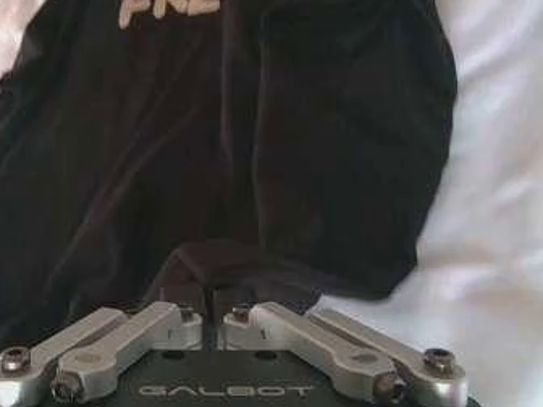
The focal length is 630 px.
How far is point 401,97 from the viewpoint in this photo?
351 millimetres

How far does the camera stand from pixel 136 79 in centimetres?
49.6

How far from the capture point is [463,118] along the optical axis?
33.7cm

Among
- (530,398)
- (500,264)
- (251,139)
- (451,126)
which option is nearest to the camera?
(530,398)

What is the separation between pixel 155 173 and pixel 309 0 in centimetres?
14.5

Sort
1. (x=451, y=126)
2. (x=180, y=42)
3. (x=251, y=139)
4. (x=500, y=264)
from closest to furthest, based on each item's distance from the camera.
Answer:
(x=500, y=264) → (x=451, y=126) → (x=251, y=139) → (x=180, y=42)

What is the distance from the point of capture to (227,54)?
42.0 centimetres

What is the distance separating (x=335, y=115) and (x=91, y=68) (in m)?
0.266

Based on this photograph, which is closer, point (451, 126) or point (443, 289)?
point (443, 289)

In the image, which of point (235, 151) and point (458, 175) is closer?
point (458, 175)

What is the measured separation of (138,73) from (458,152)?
0.274m

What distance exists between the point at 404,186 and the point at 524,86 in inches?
3.02

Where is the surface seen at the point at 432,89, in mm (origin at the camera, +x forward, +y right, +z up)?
(346, 83, 61)

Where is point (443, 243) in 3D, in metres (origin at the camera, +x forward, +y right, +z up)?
(0.306, 0.077, -0.017)

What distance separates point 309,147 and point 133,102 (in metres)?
0.185

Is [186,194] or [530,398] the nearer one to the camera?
[530,398]

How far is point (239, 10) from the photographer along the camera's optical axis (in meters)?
0.443

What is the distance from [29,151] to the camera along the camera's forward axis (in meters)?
0.500

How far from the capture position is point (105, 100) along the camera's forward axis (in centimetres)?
49.8

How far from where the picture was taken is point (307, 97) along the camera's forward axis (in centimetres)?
37.3

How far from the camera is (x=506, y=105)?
0.327m

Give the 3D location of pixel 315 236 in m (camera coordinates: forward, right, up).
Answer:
(0.322, 0.021, -0.016)

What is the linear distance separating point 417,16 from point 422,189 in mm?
113
